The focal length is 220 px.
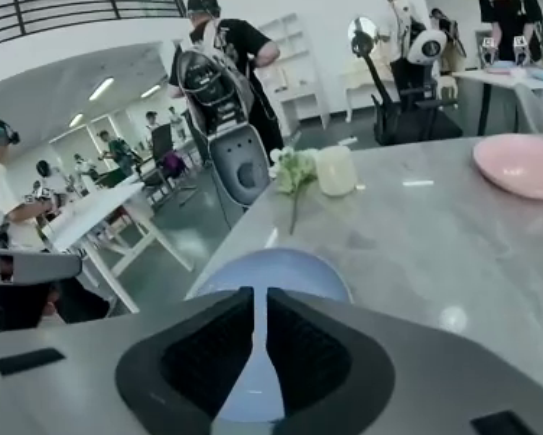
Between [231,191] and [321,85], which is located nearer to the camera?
[231,191]

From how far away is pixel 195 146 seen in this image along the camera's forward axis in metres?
3.629

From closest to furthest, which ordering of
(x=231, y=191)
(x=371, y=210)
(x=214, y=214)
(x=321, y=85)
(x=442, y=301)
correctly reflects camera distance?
(x=442, y=301) < (x=371, y=210) < (x=231, y=191) < (x=214, y=214) < (x=321, y=85)

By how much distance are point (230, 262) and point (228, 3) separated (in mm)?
4405

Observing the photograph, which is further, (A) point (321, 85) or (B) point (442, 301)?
(A) point (321, 85)

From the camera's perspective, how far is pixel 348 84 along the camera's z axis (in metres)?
2.802

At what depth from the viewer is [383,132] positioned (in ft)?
4.368

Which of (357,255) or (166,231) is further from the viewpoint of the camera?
(166,231)

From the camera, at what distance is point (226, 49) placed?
85.5 cm

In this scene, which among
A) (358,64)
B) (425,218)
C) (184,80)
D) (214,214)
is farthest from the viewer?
(358,64)

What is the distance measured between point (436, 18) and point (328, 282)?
613.8 cm

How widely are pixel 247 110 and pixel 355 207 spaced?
79.4 centimetres

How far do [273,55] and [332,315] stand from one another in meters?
1.228

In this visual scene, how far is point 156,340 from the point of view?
6.7cm

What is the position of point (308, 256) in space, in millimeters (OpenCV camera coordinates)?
(57, 61, 336)

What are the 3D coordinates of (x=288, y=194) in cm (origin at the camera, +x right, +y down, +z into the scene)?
(4.4, -5.9, 56.0)

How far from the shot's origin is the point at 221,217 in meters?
2.114

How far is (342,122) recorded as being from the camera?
10.386 ft

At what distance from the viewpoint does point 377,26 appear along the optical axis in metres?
2.295

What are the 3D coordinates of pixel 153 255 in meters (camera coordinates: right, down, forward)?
(-1.130, 0.391, 1.956)

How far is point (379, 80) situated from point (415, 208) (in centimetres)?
116.9

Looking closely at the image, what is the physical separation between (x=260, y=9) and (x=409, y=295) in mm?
4188

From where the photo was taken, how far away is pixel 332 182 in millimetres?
464
